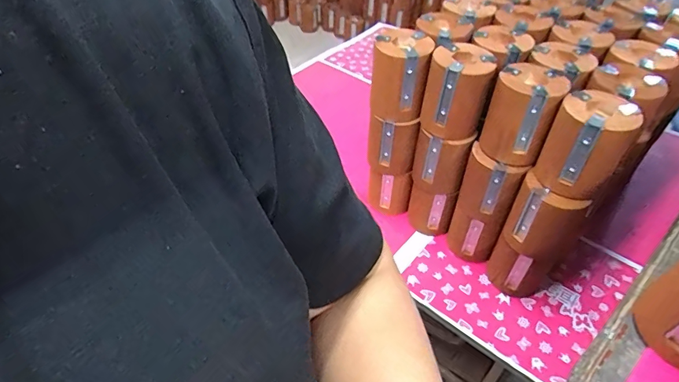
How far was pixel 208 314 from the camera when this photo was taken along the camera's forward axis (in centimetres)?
14.4

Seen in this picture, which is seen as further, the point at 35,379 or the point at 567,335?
the point at 567,335

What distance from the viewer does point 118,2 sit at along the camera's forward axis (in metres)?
0.144

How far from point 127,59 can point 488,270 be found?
0.624m

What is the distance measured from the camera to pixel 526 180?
1.766 feet

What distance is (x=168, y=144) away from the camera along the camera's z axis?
14.3 cm

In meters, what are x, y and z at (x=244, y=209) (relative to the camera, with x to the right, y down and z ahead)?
(-0.035, 0.007, 0.157)

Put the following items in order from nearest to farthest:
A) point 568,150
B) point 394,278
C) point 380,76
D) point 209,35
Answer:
point 209,35 → point 394,278 → point 568,150 → point 380,76

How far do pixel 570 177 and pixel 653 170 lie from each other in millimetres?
577

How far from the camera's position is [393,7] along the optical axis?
1.688 m

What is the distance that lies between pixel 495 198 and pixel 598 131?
161 millimetres

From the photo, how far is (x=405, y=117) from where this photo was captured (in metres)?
0.600

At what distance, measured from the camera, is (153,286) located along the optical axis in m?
0.133

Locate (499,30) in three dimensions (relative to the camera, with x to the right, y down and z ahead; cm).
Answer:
(22.3, -22.3, 60.1)

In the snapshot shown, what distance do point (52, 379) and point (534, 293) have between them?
0.665 m

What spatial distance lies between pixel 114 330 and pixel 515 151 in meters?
0.520

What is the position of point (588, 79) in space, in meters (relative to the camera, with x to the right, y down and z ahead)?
(0.300, -0.134, 0.520)

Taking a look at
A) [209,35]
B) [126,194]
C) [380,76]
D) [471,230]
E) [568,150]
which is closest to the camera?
[126,194]

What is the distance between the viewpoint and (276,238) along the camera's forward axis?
164mm

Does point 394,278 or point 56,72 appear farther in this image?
point 394,278

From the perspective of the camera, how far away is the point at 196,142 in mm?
148

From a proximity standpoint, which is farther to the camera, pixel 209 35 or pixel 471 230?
pixel 471 230

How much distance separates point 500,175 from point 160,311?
501mm
